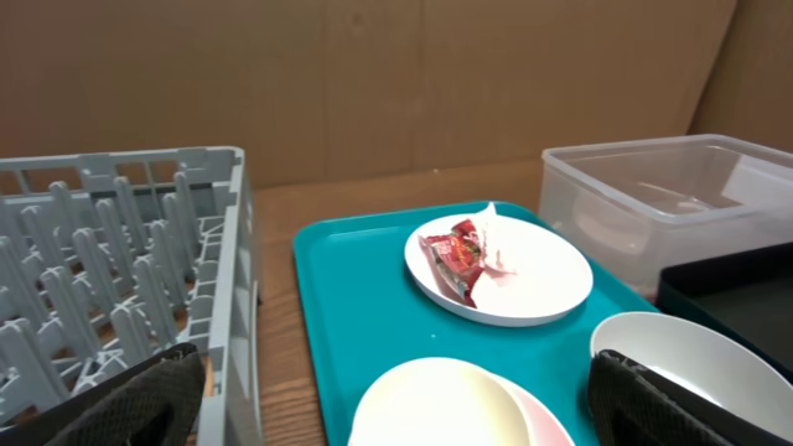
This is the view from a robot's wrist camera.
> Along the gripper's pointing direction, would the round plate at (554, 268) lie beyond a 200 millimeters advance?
Yes
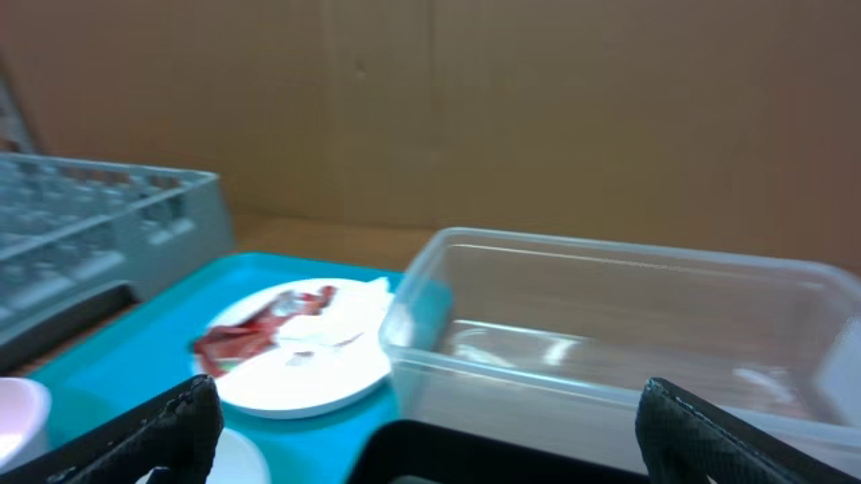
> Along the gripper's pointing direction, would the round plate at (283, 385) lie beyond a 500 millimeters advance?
No
